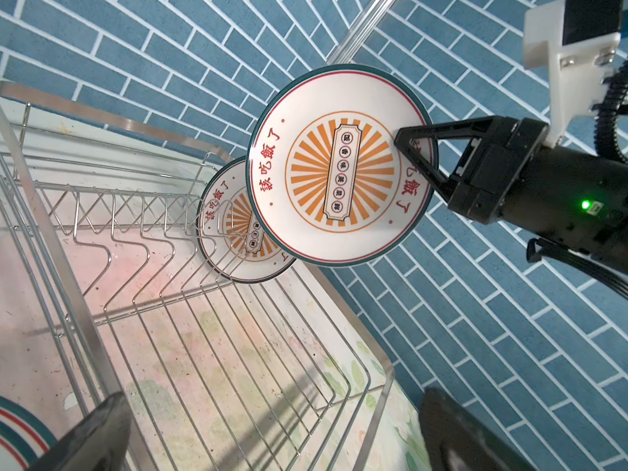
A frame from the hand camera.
- To widen the gripper's gap from the dish rack at pixel [251, 372], is a move to the left or to the right needed?
- right
- Should the robot shift its gripper right or left to make more space between the gripper and the plate at pixel [340, 194]?
- left
